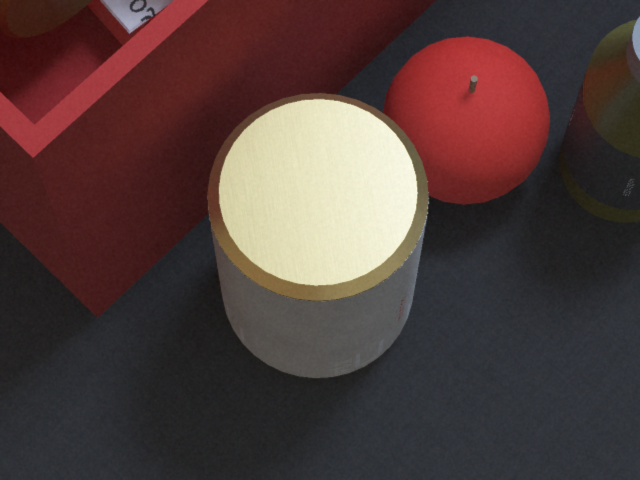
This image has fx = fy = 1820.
Do you know how wide the can is?
[A] 14 centimetres
[B] 10 centimetres
[C] 21 centimetres
[D] 7 centimetres
Answer: [D]
